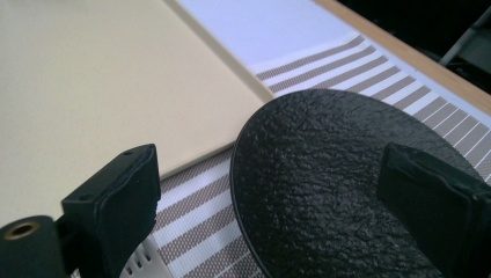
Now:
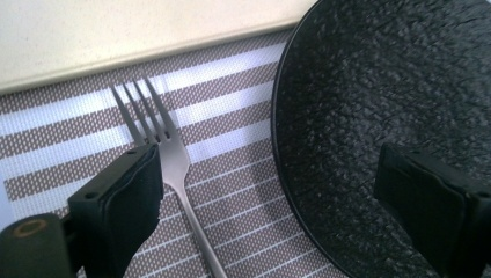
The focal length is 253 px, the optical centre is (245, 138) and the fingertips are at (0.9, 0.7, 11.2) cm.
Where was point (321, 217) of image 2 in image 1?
out of view
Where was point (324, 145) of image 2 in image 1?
[290, 224]
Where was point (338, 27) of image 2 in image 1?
[268, 134]
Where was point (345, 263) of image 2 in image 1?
out of view
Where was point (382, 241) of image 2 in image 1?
out of view
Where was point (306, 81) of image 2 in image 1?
[256, 177]
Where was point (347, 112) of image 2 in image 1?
[300, 192]
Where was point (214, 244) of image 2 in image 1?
out of view
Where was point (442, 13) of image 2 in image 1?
[337, 108]
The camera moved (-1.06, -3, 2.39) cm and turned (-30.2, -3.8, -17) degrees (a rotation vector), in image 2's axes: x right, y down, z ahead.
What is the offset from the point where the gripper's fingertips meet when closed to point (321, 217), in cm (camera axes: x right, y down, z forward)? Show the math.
In image 1: out of view, so can't triangulate
Depth ≈ 14.2 cm
Right of the camera = (x - centre x) × depth / focal length = (321 - 245) × 14.2 / 253 = 4.3 cm
Down from the camera = (y - centre y) × depth / focal length = (217 - 138) × 14.2 / 253 = 4.4 cm
From the fingertips = (right, down, depth) - fingertips = (4.3, 4.4, 14.2) - (0.9, 0.7, 11.2) = (3.4, 3.7, 3.0) cm
If I closed now, would that point be between the fingertips? no
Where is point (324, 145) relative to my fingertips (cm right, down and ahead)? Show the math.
In image 1: (290, 224)
Lens distortion: small
Without the rotation = (290, 224) rotated by (30.2, 3.8, 17) degrees = (298, 101)
Parallax in y = 101 - 145 = -44 px
Pixels from centre = 101 - 138 = -37 px
Depth = (focal length × move down - pixels from centre × move ahead) / parallax = (253 × (-3) - (-37) × 2.39) / (-44) = (-759 - (-88.43)) / (-44) = -670.57 / (-44) = 15.2 cm
Right of the camera = (x - centre x) × depth / focal length = (324 - 245) × 15.2 / 253 = 4.7 cm
Down from the camera = (y - centre y) × depth / focal length = (145 - 138) × 15.2 / 253 = 0.4 cm
From the fingertips = (right, down, depth) - fingertips = (4.7, 0.4, 15.2) - (0.9, 0.7, 11.2) = (3.8, -0.3, 4.0) cm
If I closed now, would that point be between the fingertips? no
